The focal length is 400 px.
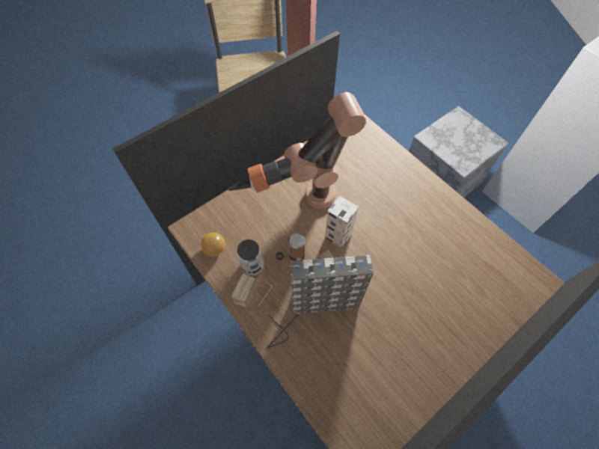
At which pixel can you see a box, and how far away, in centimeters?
(329, 283), 105.9 centimeters

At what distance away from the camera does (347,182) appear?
1.52 metres

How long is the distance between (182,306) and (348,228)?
130.1 cm

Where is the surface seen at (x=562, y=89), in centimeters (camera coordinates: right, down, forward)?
(119.7, -61.5, 182.6)

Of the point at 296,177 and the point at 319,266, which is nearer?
the point at 319,266

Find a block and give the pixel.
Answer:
(244, 290)

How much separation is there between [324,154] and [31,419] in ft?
6.33

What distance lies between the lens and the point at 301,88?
1.63m

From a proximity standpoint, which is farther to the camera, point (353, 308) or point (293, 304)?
point (353, 308)

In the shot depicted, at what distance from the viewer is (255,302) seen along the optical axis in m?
1.29

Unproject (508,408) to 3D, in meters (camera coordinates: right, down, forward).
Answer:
(1.025, 0.901, 1.967)

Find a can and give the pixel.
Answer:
[296,247]

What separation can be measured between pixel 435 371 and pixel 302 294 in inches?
18.31

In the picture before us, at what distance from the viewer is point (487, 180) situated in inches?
103.78

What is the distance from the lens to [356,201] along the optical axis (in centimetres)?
147.5

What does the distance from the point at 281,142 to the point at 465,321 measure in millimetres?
1056

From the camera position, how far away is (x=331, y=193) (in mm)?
1451

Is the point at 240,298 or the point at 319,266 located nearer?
the point at 319,266

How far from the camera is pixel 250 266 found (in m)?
1.26

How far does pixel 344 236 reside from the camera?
1302 millimetres
